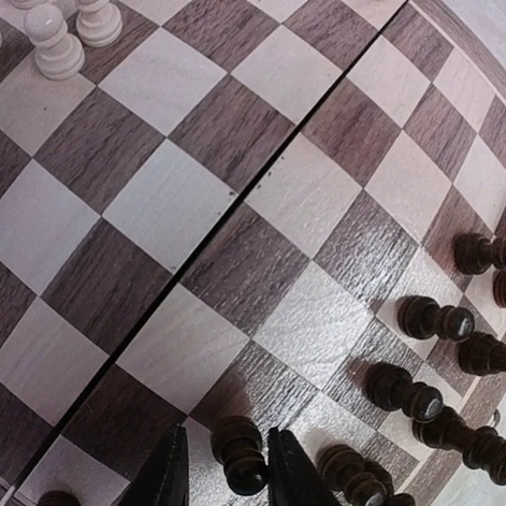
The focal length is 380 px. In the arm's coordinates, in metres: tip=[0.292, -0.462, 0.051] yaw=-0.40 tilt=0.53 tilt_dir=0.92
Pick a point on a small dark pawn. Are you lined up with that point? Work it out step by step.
Small dark pawn: pixel (236, 439)
Where the gripper would land: (227, 446)
Gap right in the image ~ 0.003 m
Gap up in the image ~ 0.000 m
Image right, in the arm's axes = (cos(yaw), sin(yaw)) = (cos(-0.40), sin(-0.40)) = (0.921, -0.389)
Image up, in the arm's axes = (-sin(yaw), cos(yaw)) = (0.389, 0.921)
Move = gap right * image right + gap up * image up = 0.003 * (0.921, -0.389) + 0.000 * (0.389, 0.921) = (0.003, -0.001) m
New position = tip + move = (0.292, -0.462) + (0.003, -0.001) = (0.295, -0.463) m
Distance to move = sqrt(0.003**2 + (-0.001)**2) = 0.003 m
Lined up (within 0.02 m)? 0.003 < 0.02, so yes
